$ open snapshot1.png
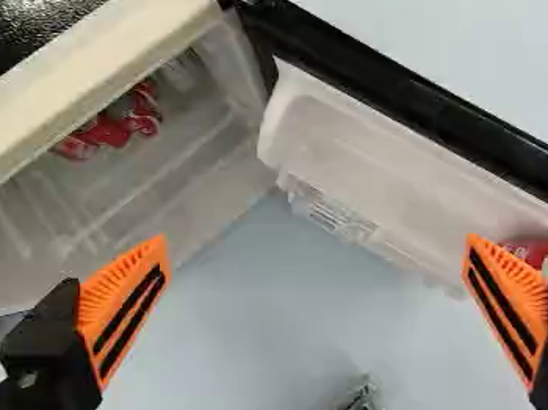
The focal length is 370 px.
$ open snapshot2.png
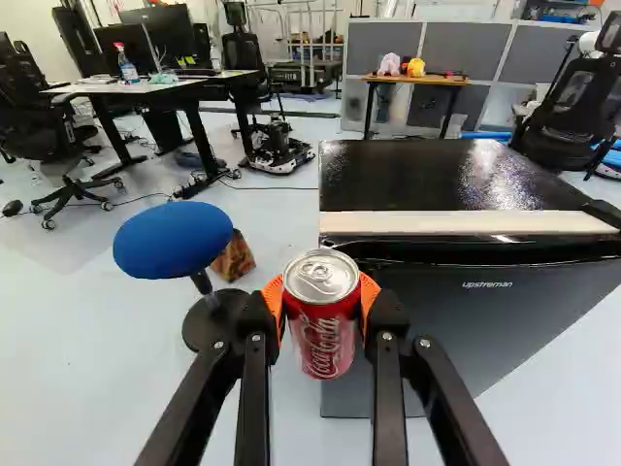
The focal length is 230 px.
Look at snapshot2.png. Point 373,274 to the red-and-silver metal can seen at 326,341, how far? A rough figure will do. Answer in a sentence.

Going straight from point 373,274 to the red-and-silver metal can seen at 326,341 covers 17 cm.

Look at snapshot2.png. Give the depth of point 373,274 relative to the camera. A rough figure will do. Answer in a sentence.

Measured from the camera, point 373,274 is 32 cm away.

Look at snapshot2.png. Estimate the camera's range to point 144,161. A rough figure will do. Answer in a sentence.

Point 144,161 lies at roughly 261 cm from the camera.

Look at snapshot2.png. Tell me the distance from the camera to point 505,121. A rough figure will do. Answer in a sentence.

The depth of point 505,121 is 267 cm.

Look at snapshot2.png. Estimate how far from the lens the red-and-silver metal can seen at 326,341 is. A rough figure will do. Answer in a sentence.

The image puts the red-and-silver metal can seen at 326,341 at a depth of 17 cm.

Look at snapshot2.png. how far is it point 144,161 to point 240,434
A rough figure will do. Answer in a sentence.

The actual distance between point 144,161 and point 240,434 is close to 334 cm.

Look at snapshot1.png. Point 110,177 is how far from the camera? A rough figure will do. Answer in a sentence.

In camera coordinates, point 110,177 has a depth of 68 cm.

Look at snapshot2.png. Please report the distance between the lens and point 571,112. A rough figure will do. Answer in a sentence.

The camera sees point 571,112 at a depth of 132 cm.

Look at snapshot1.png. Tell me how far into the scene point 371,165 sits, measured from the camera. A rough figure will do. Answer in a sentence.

The range from the camera to point 371,165 is 34 cm.

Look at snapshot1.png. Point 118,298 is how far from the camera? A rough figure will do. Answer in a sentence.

The distance between the lens and point 118,298 is 15 cm.

